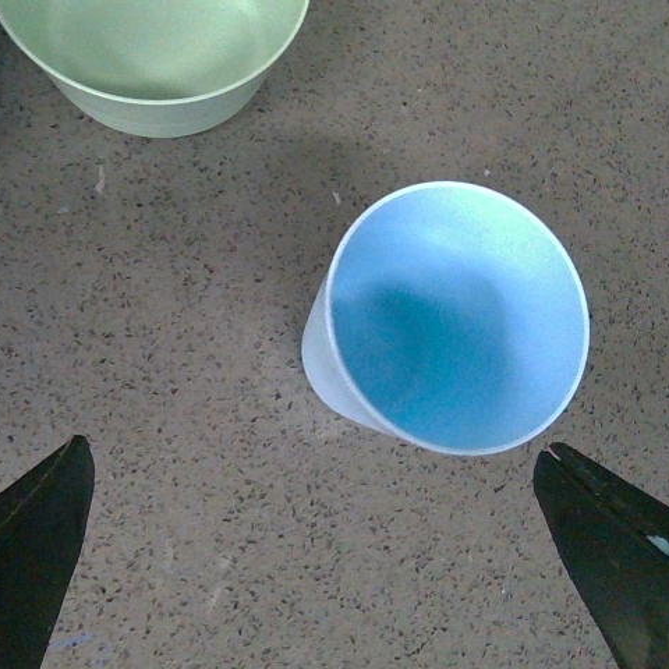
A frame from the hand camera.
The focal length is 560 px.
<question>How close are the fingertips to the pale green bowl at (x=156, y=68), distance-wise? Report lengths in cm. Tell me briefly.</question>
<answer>About 20.3 centimeters from the pale green bowl.</answer>
